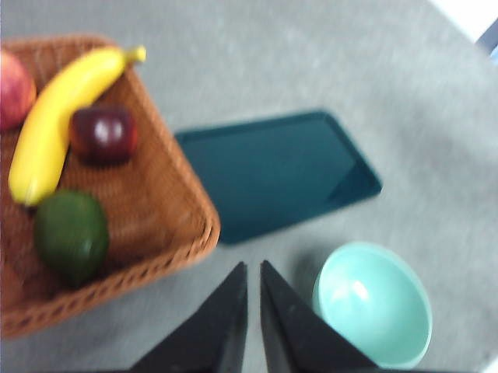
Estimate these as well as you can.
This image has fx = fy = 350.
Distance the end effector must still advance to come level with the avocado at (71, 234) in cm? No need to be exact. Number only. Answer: 15
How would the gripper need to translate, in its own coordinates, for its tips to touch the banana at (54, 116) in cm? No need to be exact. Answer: 19 left, 1 up and 24 forward
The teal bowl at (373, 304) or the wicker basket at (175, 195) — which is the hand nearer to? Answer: wicker basket
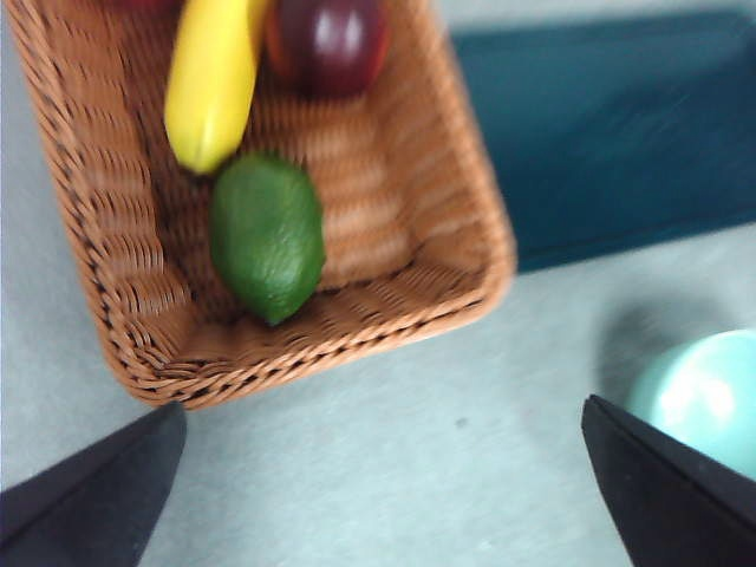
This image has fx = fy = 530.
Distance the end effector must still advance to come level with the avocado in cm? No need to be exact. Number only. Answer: 14
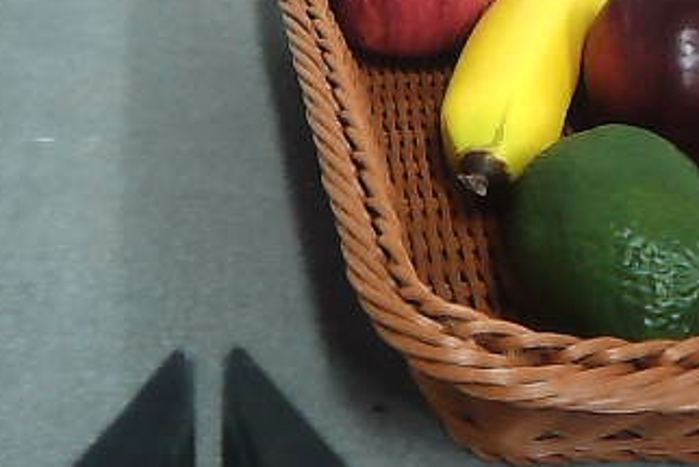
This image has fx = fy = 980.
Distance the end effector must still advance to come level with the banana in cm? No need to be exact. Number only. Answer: 24
